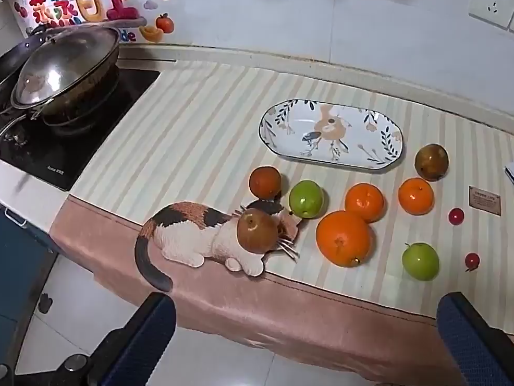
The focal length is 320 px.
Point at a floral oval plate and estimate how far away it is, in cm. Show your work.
Pixel: (309, 130)
Opposite edges: (260, 122), (402, 144)
Size in pixels = √((402 - 260)² + (144 - 122)²) = 144 px
Physical size ≈ 27.6 cm
Depth = focal length × physical size / size in pixels = 320 × 27.6 / 144 = 61.3 cm
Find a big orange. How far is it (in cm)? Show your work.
Pixel: (344, 236)
Opposite edges: (344, 210), (344, 266)
Size in pixels = 266 - 210 = 56 px
Physical size ≈ 8.3 cm
Depth = focal length × physical size / size in pixels = 320 × 8.3 / 56 = 47.4 cm
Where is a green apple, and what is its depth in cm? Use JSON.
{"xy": [419, 260], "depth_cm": 45.2}
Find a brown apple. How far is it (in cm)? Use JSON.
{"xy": [431, 160], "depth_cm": 53.1}
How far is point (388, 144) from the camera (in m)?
0.60
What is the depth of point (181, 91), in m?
0.69
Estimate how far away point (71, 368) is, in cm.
6.4
